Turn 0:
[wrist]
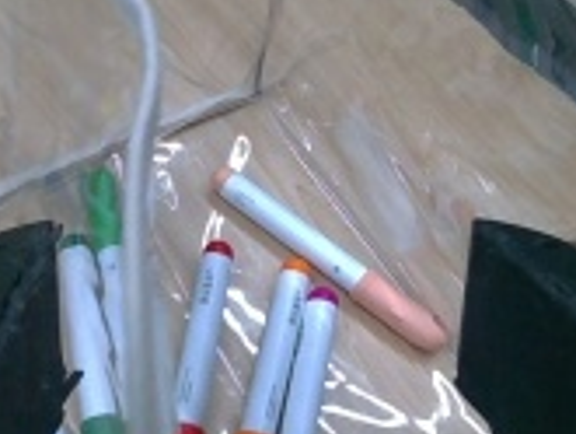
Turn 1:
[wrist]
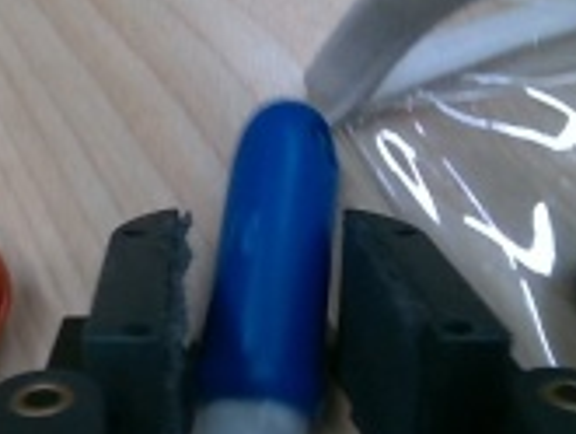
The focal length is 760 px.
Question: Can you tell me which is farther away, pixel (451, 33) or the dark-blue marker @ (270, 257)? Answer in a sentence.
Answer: Of the two, pixel (451, 33) and the dark-blue marker @ (270, 257), the farther is pixel (451, 33).

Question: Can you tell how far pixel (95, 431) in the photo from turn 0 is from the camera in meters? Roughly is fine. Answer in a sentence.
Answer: Pixel (95, 431) in the photo from turn 0 appears at a camera distance of 0.29 m.

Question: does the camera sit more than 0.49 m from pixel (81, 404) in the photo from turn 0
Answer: No

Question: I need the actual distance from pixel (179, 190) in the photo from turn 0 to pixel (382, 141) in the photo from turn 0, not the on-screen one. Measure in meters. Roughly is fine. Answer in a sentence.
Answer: distance from pixel (179, 190) in the photo from turn 0 to pixel (382, 141) in the photo from turn 0 is roughly 0.12 m

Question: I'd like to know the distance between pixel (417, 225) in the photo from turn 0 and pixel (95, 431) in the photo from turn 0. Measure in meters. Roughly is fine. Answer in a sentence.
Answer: Measured point to point, pixel (417, 225) in the photo from turn 0 and pixel (95, 431) in the photo from turn 0 are 0.19 m apart.

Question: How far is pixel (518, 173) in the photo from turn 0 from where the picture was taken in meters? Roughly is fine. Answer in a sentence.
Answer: Along the camera's viewing axis, pixel (518, 173) in the photo from turn 0 is 0.43 m out.

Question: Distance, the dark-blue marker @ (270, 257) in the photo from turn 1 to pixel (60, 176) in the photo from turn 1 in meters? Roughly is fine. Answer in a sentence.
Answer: Measured point to point, the dark-blue marker @ (270, 257) in the photo from turn 1 and pixel (60, 176) in the photo from turn 1 are 0.05 m apart.

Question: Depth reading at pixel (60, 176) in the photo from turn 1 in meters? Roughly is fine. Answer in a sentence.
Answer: The z-distance from the camera to pixel (60, 176) in the photo from turn 1 is 0.12 m.

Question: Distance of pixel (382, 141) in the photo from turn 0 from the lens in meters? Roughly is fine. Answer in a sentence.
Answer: From where the picture was taken, pixel (382, 141) in the photo from turn 0 is about 0.43 m away.

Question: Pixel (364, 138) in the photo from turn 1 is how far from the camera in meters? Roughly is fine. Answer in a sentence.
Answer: Pixel (364, 138) in the photo from turn 1 has a depth from the camera of 0.13 m.

